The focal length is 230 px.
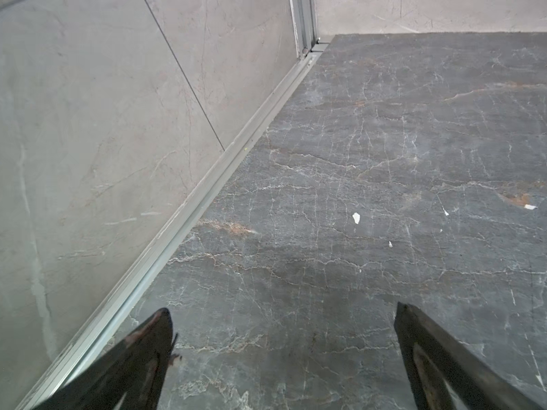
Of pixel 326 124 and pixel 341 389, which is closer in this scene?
pixel 341 389

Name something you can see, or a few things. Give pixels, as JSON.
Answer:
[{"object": "aluminium rail", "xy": [208, 191]}]

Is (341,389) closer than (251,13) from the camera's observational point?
Yes

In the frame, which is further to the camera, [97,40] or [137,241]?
[137,241]

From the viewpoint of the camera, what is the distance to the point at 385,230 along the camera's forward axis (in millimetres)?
188

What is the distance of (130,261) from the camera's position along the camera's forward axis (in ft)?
0.962

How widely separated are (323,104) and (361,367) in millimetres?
269

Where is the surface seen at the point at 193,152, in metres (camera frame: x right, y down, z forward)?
(-0.109, -0.069, 0.324)

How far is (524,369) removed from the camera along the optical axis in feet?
0.412

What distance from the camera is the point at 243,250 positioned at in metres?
0.215

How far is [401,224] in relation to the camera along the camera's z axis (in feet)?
0.614

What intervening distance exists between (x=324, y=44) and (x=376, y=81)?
0.582ft

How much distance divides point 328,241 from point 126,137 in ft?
0.753

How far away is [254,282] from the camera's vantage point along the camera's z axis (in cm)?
19.6

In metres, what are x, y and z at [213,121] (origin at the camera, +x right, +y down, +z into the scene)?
(-0.086, -0.116, 0.337)

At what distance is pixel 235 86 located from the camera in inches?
13.85

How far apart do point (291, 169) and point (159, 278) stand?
0.537 ft

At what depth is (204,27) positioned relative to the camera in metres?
0.285
